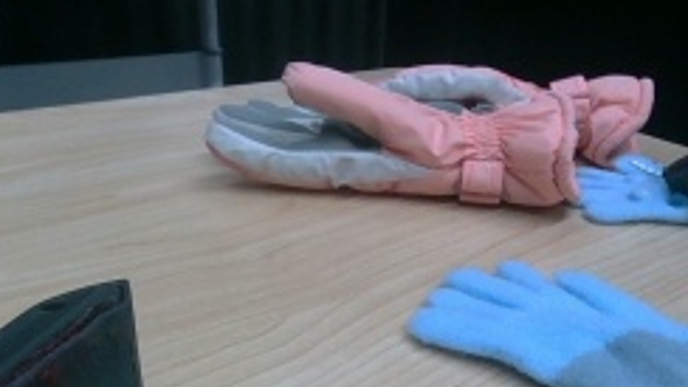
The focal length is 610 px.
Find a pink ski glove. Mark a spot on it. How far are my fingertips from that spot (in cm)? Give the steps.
Where the fingertips would meet: at (439, 321), depth ≈ 11.2 cm
Pink ski glove: at (455, 131), depth ≈ 32.3 cm
Forward = object depth - fingertip depth = 32.3 - 11.2 = 21.1 cm
Right of the fingertips ≈ 2.9 cm
Down from the fingertips ≈ -8.8 cm
Total distance = √(forward² + right² + down²) = √(21.1² + 2.9² + (-8.8)²) = 23.0 cm
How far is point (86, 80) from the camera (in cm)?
149.9
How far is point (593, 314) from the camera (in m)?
0.23
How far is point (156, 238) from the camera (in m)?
0.28
